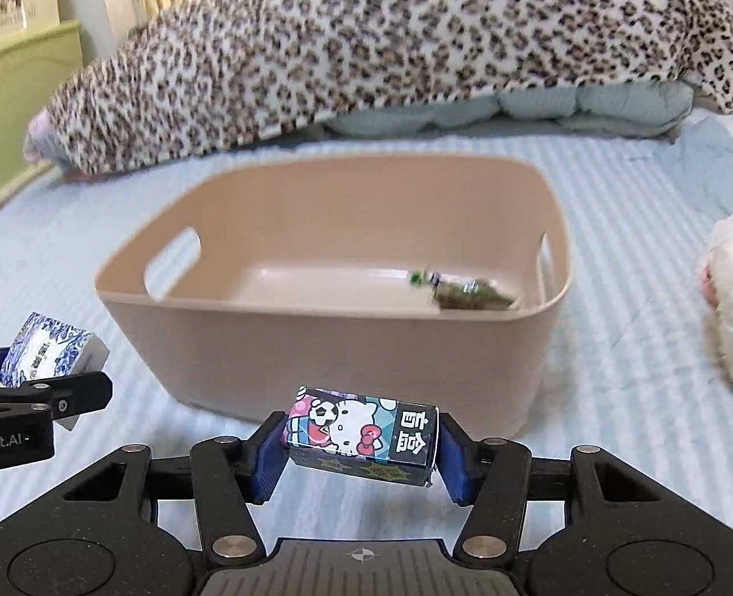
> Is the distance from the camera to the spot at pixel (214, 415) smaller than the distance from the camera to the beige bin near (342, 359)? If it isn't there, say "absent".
Nope.
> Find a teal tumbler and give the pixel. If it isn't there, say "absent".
absent
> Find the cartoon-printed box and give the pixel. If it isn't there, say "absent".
(362, 435)
